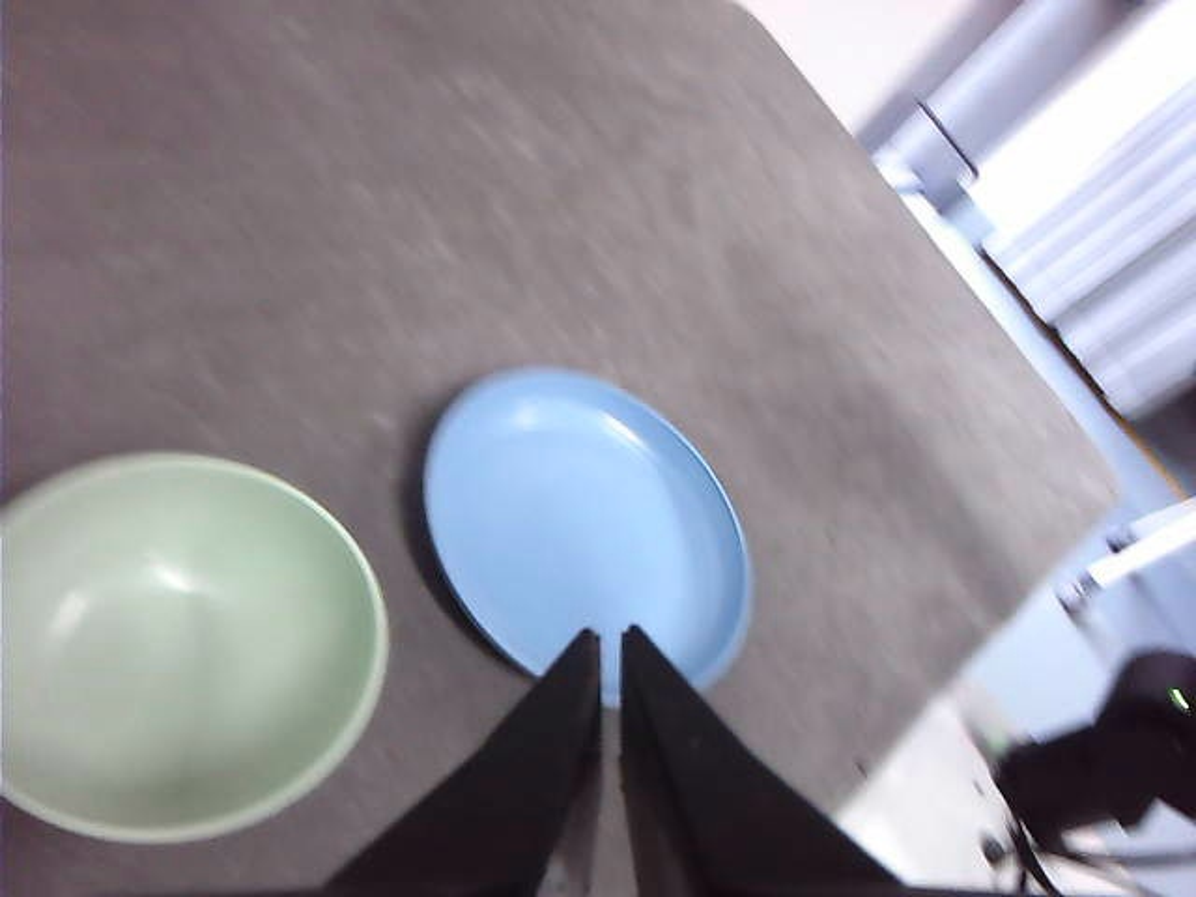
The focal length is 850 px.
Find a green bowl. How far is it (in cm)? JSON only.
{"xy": [176, 643], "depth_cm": 33.5}
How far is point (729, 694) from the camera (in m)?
0.479
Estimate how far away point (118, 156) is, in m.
0.452
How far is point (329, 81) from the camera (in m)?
0.583
